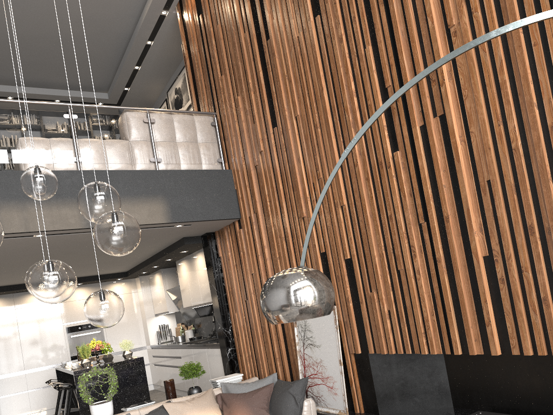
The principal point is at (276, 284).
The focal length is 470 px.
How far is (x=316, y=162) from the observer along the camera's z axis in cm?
431

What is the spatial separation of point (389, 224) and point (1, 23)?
620 cm

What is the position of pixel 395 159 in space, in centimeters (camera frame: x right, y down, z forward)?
(88, -93, 351)

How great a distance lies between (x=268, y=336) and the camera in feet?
18.0

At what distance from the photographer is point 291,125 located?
4586 millimetres

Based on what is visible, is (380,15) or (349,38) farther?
(349,38)

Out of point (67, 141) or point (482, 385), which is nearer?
point (482, 385)

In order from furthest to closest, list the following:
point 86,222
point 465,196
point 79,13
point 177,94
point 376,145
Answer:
1. point 177,94
2. point 79,13
3. point 86,222
4. point 376,145
5. point 465,196

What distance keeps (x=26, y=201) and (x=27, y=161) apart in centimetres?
43

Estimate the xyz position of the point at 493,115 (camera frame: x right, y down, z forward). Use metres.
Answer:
(1.29, -1.01, 2.82)

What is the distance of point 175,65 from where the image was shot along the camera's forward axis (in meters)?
7.89

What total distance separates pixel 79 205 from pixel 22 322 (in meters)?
6.97

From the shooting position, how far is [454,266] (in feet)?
10.4

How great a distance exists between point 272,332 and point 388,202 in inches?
90.6

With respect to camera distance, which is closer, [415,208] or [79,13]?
[415,208]

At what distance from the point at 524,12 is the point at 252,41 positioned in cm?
302

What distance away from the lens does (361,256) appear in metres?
3.98

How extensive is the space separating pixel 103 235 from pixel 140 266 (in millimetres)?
6101

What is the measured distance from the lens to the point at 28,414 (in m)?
8.45

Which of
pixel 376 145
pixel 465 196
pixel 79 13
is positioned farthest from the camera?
pixel 79 13

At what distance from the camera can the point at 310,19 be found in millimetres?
4108

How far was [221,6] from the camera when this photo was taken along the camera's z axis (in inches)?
215

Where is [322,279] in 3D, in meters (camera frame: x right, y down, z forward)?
(0.19, -0.02, 1.92)
